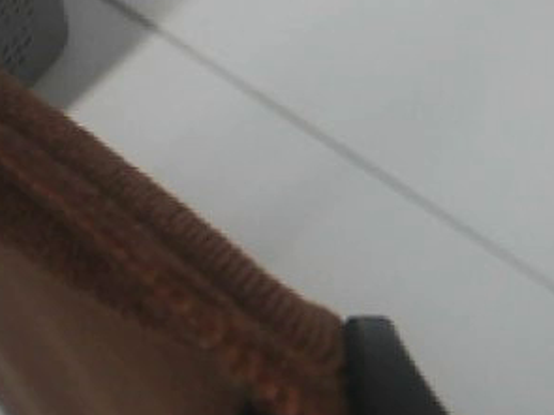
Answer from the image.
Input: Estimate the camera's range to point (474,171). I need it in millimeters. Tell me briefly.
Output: The camera is separated from point (474,171) by 681 millimeters.
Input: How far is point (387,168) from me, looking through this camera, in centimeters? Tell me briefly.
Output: The depth of point (387,168) is 69 centimeters.
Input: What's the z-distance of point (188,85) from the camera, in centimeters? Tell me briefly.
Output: Point (188,85) appears at a camera distance of 74 centimeters.
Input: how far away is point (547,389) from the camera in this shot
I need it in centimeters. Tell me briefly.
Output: In this image, the depth of point (547,389) is roughly 60 centimeters.
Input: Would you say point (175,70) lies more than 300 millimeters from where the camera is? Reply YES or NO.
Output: YES.
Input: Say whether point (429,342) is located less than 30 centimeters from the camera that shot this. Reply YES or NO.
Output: NO.
